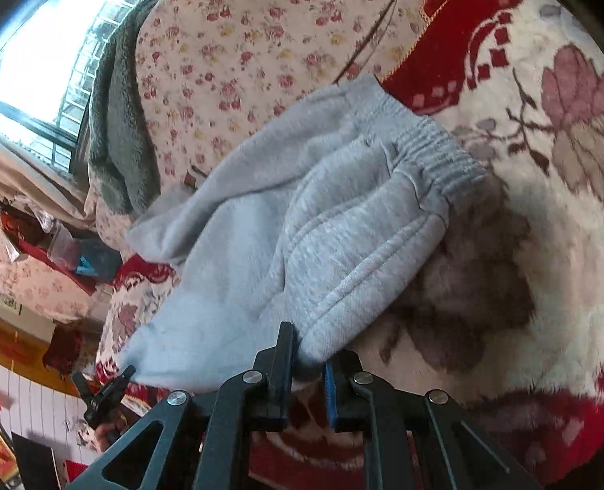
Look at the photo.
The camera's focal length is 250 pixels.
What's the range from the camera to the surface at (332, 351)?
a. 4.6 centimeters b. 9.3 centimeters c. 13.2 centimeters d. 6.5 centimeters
b
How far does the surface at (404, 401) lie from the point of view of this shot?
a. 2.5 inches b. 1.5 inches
a
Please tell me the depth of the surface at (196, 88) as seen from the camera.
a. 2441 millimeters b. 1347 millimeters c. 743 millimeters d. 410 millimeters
d
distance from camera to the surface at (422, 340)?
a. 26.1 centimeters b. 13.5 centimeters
b
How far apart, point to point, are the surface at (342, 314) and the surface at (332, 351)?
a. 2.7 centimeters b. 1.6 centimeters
b
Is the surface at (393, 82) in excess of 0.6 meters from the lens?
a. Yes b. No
b
